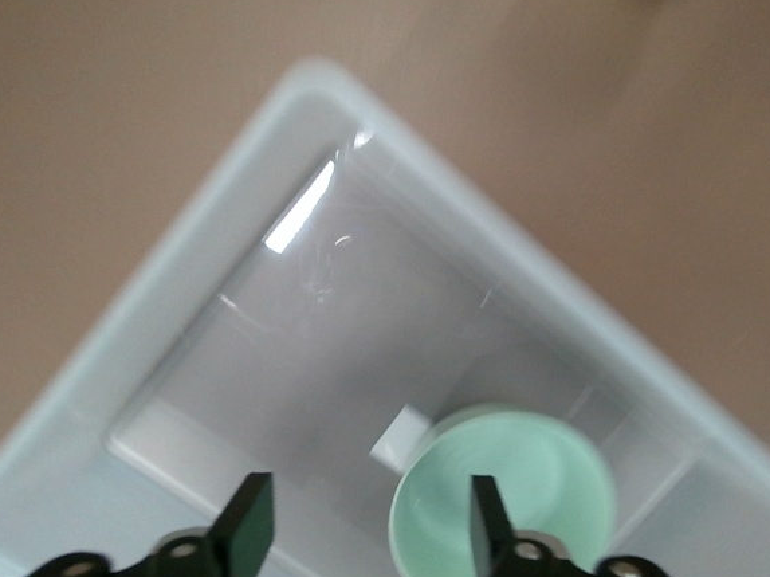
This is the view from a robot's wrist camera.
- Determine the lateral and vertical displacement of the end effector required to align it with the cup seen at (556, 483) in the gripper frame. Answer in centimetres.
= 10.5 to the right, 6.6 down
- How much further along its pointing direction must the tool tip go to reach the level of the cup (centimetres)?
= 15.5
